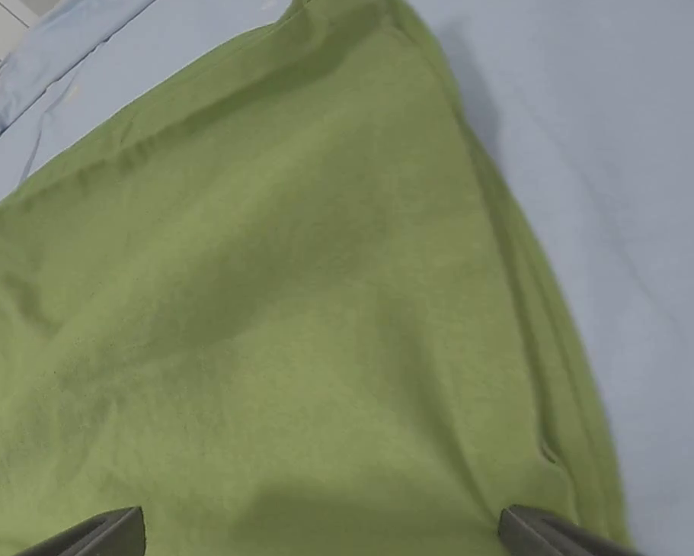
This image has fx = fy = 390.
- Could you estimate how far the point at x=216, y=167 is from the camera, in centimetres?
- Depth: 14 centimetres.
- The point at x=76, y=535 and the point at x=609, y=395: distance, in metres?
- I'd say 0.12 metres.
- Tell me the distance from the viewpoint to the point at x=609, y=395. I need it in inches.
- It's 3 inches away.
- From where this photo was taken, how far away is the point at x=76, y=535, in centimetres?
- Close to 6 centimetres.
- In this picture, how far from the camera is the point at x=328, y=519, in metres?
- Looks like 0.09 metres.
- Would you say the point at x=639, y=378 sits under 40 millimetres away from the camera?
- Nope.
